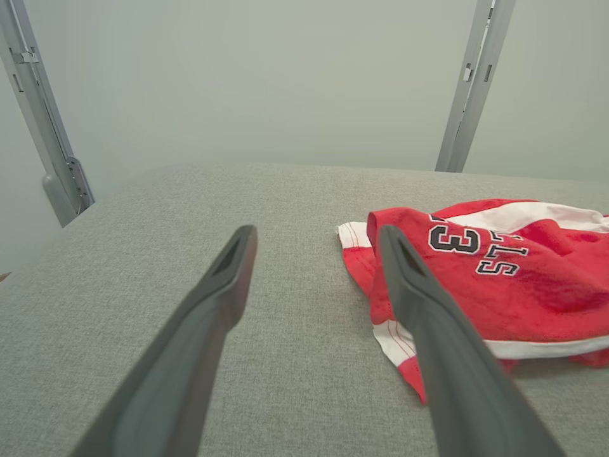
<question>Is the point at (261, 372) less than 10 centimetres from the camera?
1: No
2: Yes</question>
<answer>1</answer>
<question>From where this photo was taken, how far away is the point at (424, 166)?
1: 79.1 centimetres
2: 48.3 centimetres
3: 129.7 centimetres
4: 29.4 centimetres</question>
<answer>1</answer>
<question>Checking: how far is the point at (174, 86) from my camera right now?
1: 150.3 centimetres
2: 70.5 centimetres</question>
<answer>2</answer>
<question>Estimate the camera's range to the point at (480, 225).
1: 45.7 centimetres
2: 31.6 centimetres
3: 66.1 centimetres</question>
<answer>2</answer>
